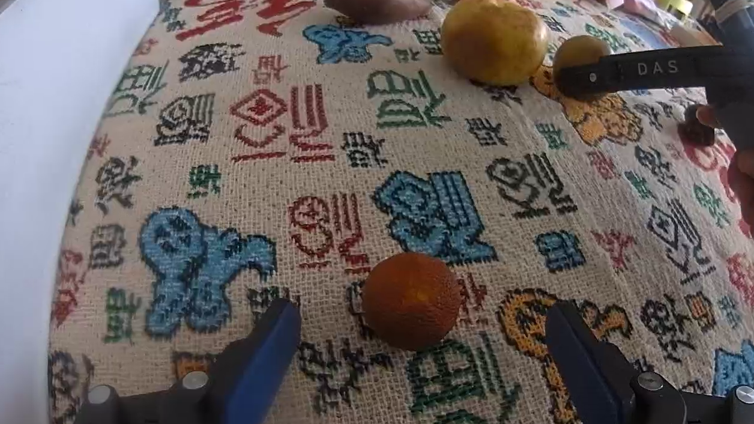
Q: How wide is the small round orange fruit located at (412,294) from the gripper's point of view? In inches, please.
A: 1.2
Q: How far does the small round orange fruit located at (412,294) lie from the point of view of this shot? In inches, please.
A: 4.1
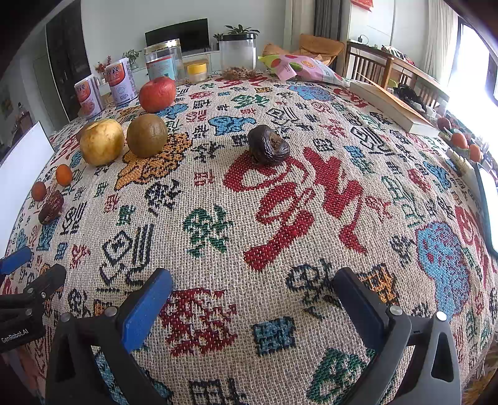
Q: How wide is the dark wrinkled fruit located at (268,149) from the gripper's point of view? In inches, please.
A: 1.5
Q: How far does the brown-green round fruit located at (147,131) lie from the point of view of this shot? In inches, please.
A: 6.2
